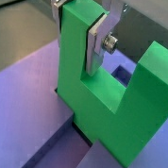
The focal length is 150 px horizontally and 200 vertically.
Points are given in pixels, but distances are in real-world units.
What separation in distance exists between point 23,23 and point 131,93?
0.325 metres

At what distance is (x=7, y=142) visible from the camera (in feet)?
0.440

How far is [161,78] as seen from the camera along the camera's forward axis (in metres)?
0.094

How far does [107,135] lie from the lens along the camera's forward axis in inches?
5.81

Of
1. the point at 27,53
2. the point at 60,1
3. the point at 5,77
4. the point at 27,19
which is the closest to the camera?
the point at 60,1

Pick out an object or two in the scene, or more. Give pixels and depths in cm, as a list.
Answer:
- green block (111,97): 14.0 cm

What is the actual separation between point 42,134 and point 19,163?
0.097 ft

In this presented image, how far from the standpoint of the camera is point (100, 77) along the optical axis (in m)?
0.152

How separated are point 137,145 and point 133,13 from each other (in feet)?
0.788

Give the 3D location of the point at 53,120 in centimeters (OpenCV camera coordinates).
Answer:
(-3.4, 3.0, 15.9)

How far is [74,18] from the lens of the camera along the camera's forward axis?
0.119 meters

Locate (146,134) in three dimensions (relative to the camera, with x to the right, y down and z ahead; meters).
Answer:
(0.047, 0.029, 0.116)

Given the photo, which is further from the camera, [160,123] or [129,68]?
[129,68]

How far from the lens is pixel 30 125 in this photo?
0.149 metres

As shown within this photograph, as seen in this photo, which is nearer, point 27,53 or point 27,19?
point 27,53

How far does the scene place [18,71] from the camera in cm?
18.7

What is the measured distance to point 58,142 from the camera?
6.59 inches

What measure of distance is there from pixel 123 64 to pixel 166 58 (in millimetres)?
135
